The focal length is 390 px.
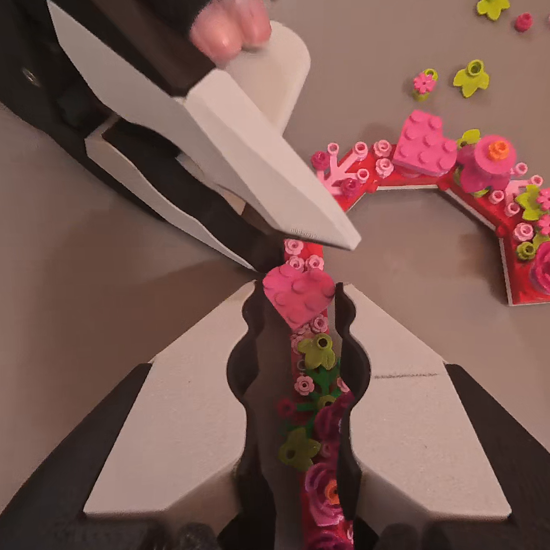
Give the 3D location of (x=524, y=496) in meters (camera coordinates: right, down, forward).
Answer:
(0.042, 0.037, 0.059)

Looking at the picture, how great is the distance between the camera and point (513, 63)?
197 mm

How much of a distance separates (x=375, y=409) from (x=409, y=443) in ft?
0.033

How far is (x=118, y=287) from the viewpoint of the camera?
0.607 ft

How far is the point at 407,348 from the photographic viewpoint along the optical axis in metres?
0.096

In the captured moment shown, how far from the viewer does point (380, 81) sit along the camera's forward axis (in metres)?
0.201

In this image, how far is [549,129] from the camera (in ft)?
0.608

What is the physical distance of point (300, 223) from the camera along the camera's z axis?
12.6 centimetres

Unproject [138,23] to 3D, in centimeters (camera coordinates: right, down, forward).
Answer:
(-3.2, -5.9, 10.5)

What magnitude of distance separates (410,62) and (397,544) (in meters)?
0.212

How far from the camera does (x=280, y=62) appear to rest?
0.137 meters

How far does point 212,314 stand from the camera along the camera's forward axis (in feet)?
0.376

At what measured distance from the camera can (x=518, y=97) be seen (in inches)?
7.54

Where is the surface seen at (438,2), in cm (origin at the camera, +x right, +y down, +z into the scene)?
(8.3, -13.4, 21.1)
